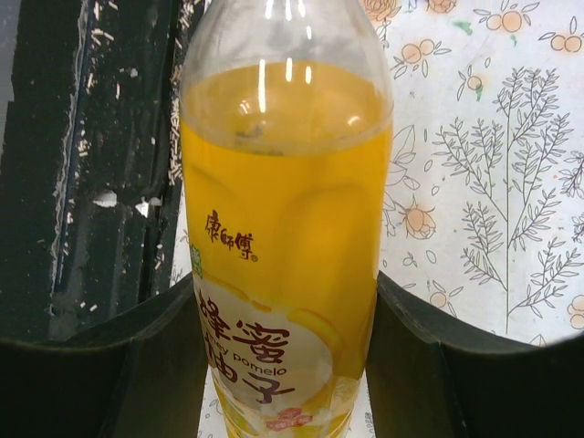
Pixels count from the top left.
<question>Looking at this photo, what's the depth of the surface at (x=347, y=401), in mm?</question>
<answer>126 mm</answer>
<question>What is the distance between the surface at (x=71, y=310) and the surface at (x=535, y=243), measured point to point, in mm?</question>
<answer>300 mm</answer>
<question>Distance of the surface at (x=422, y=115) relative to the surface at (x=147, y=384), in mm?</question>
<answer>207 mm</answer>
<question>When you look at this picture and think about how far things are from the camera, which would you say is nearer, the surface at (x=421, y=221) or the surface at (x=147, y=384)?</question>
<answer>The surface at (x=147, y=384)</answer>
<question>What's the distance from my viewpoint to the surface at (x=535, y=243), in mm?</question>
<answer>204 mm</answer>
